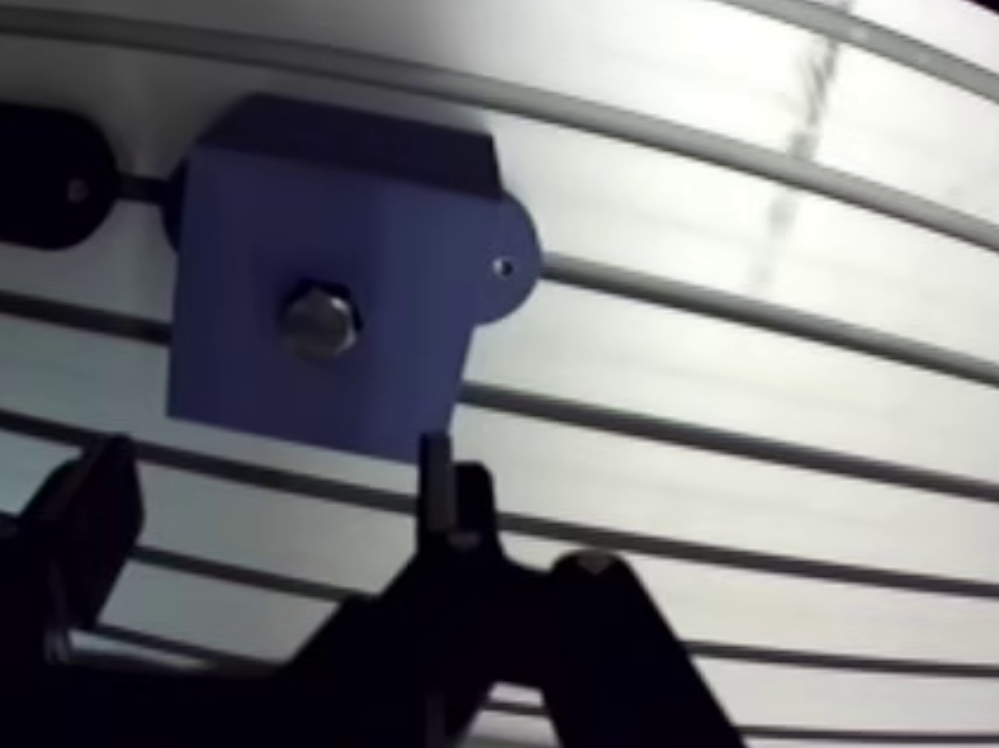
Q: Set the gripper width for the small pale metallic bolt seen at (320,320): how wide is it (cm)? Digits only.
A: 1.9
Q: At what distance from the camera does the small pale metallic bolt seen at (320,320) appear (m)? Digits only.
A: 0.215
